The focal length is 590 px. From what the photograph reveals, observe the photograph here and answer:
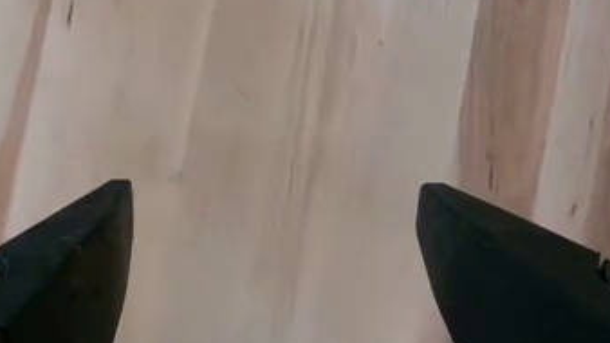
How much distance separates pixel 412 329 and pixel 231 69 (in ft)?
0.535

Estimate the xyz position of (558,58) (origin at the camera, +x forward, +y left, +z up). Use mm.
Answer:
(313, -128, 59)

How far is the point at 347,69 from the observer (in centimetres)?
30.9

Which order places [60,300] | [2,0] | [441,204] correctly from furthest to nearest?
[2,0], [441,204], [60,300]

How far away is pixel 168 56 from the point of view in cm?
30.4

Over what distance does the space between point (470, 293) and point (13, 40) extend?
29.0 cm

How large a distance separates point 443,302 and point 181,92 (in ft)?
0.750

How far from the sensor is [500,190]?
0.314 meters

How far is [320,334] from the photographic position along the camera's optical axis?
12.33 inches

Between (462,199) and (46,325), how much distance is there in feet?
0.221

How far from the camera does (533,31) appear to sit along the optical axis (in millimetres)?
312

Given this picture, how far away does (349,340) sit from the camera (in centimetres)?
31.4

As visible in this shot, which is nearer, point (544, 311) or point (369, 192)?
point (544, 311)

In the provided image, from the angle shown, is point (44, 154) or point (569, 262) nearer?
point (569, 262)

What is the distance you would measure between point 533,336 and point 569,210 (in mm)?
256

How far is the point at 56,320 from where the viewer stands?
6.9cm

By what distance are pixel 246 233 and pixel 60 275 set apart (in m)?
0.242

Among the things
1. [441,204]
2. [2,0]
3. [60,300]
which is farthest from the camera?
[2,0]

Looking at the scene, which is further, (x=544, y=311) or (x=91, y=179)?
(x=91, y=179)

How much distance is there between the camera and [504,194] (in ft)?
1.032

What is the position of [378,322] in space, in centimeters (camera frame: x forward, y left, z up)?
(31.4, -3.6, -7.6)

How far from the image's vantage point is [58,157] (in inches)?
11.95

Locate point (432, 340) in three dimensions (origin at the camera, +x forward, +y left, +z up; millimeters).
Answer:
(315, -63, -85)
